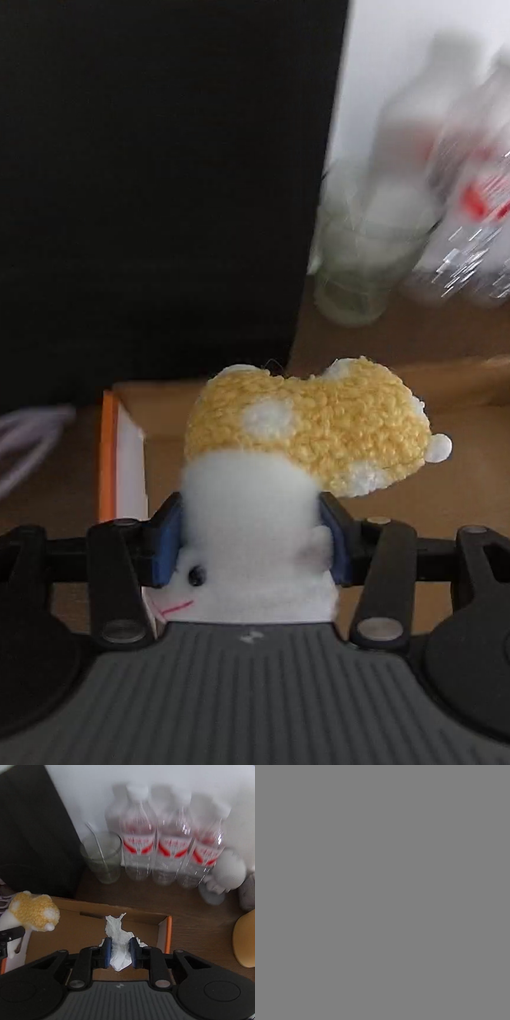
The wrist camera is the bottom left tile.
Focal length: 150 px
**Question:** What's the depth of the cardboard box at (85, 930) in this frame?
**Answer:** Approx. 0.277 m.

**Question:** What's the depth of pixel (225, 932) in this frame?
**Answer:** Approx. 0.265 m.

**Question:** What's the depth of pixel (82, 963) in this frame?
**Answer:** Approx. 0.069 m.

